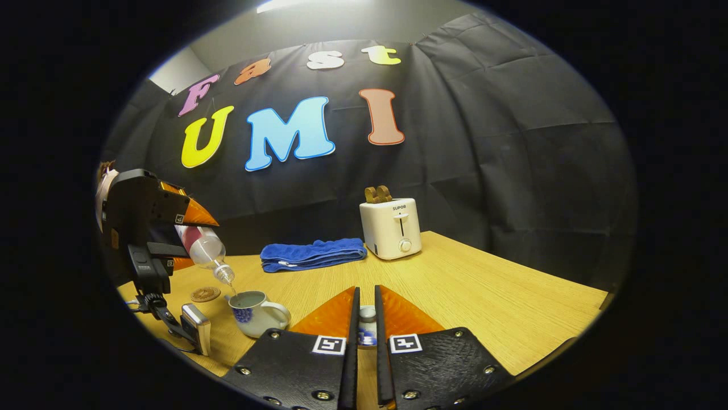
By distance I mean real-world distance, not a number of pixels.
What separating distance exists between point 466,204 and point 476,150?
24.3cm

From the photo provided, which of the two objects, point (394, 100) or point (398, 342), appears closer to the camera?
point (398, 342)

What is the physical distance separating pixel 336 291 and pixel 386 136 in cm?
66.1

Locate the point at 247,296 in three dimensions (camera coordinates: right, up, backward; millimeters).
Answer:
(-169, -140, -192)

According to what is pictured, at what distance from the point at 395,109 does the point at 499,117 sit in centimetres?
45.9

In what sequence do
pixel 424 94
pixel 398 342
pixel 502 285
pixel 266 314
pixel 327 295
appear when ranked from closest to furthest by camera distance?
pixel 398 342 < pixel 266 314 < pixel 502 285 < pixel 327 295 < pixel 424 94

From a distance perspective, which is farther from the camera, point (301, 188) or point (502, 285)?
point (301, 188)

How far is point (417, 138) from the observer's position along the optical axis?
71.4 centimetres

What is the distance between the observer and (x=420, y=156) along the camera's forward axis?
2.352 feet

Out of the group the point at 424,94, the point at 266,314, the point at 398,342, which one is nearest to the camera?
the point at 398,342

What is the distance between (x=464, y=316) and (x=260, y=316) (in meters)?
0.256

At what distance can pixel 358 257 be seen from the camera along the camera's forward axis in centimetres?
49.8

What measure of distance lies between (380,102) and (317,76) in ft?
1.199

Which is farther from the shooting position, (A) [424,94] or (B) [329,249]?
(A) [424,94]

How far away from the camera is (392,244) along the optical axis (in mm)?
442

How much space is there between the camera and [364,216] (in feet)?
1.863

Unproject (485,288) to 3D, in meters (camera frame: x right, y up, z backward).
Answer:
(0.196, -0.143, -0.219)

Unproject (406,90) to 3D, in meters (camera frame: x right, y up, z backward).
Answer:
(0.208, 0.675, -0.702)

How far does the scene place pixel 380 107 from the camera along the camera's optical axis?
2.231ft

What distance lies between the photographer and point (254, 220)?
0.619 meters

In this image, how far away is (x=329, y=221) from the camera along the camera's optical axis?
0.663 meters

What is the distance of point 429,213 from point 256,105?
97.2 centimetres

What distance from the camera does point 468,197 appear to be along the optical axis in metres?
0.623
